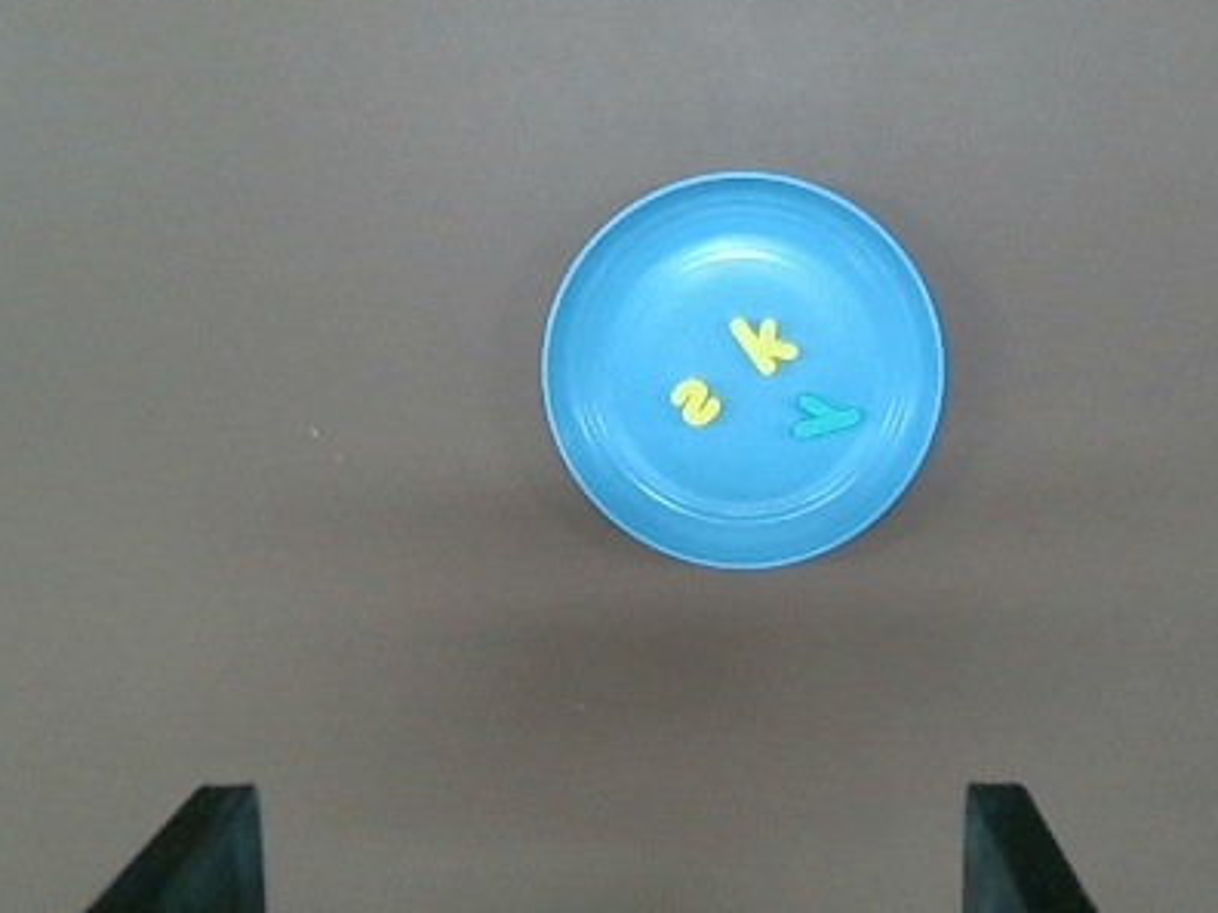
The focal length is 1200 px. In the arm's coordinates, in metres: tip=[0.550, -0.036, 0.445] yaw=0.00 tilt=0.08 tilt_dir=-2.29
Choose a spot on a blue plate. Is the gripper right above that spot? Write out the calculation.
Blue plate: at (739, 364)
Spot straight below the gripper: (716, 356)
Gap right in the image ≈ 0.012 m
Gap up in the image ≈ -0.004 m
Image right, in the arm's axes = (cos(yaw), sin(yaw)) = (cos(0.00), sin(0.00)) = (1.000, 0.000)
Image up, in the arm's axes = (-sin(yaw), cos(yaw)) = (0.000, 1.000)
Move = gap right × image right + gap up × image up = 0.012 × (1.000, 0.000) + (-0.004) × (0.000, 1.000) = (0.012, -0.004) m
Target = tip + move = (0.550, -0.036) + (0.012, -0.004) = (0.562, -0.040) m
Length of the move = √(0.012² + (-0.004)²) = 0.013 m
Lined up (within 0.02 m)? 0.013 < 0.02, so yes
